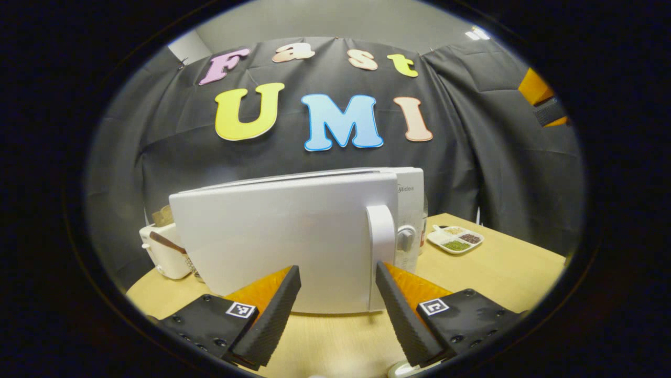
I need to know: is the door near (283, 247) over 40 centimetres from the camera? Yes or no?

No

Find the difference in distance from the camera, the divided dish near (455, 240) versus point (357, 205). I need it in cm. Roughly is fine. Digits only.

27

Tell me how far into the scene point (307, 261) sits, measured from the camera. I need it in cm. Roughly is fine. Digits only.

17

